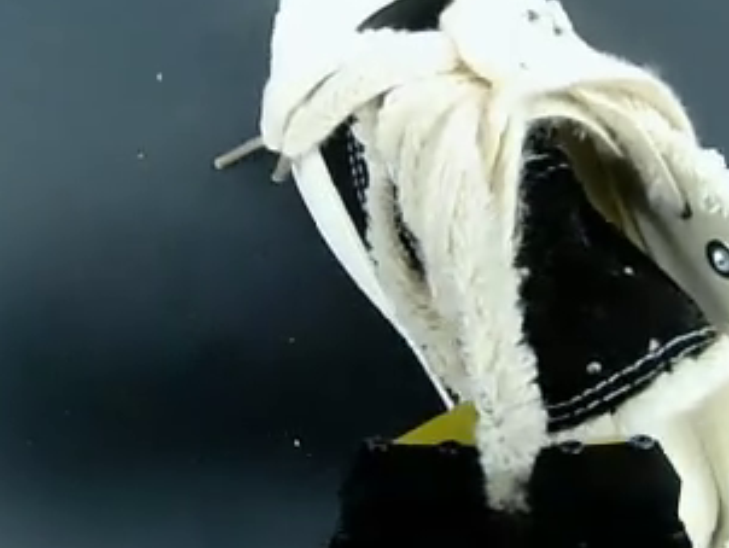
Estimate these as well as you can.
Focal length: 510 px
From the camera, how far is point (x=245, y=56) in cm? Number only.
18.3
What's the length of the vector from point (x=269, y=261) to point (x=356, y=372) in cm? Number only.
5.0
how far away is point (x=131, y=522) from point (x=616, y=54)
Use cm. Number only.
28.9
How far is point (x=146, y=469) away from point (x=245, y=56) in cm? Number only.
17.0
